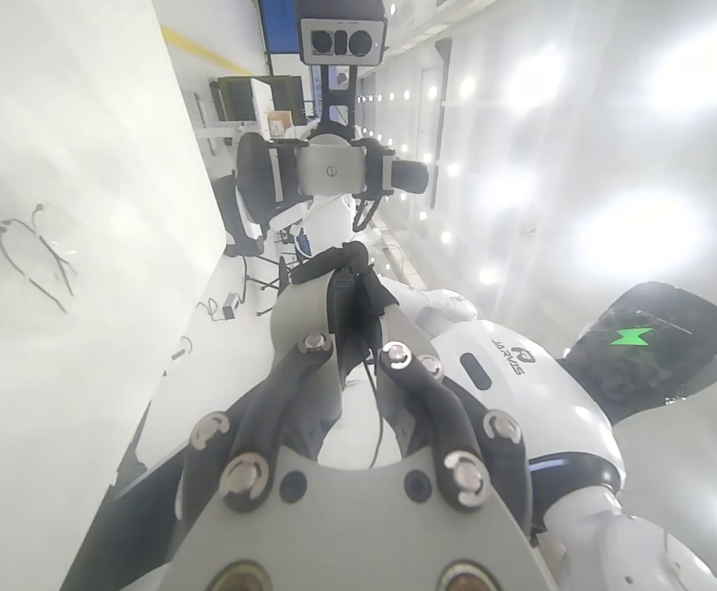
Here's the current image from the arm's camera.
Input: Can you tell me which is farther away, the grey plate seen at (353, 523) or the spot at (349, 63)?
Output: the spot at (349, 63)
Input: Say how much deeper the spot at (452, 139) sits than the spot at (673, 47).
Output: approx. 2.95 m
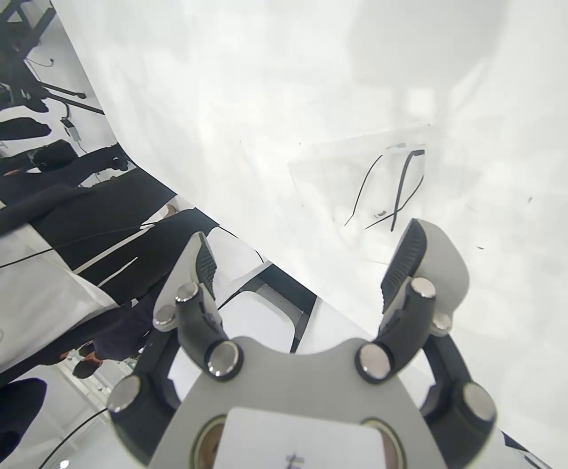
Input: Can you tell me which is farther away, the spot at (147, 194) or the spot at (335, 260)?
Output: the spot at (147, 194)
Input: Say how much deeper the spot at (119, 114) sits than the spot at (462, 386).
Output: approx. 0.26 m
